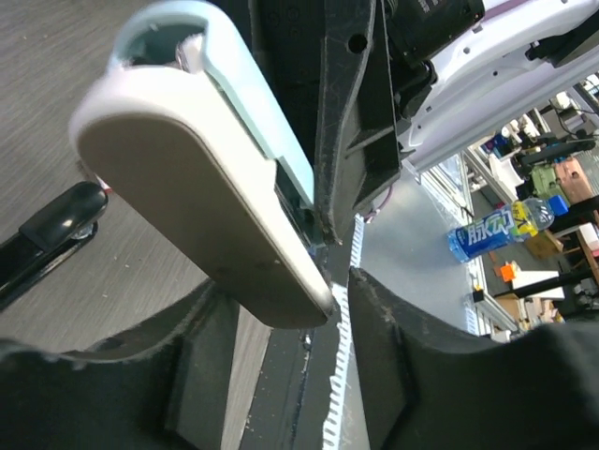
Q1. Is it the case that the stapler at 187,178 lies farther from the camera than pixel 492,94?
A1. No.

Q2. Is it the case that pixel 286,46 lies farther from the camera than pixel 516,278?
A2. No.

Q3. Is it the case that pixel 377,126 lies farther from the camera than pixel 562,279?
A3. No.

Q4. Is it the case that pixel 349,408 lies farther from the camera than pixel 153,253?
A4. Yes.

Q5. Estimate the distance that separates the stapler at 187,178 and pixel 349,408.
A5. 18.0 inches.

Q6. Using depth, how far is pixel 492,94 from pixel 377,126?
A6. 28.5 inches.

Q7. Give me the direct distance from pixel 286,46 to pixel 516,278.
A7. 158.7 inches.

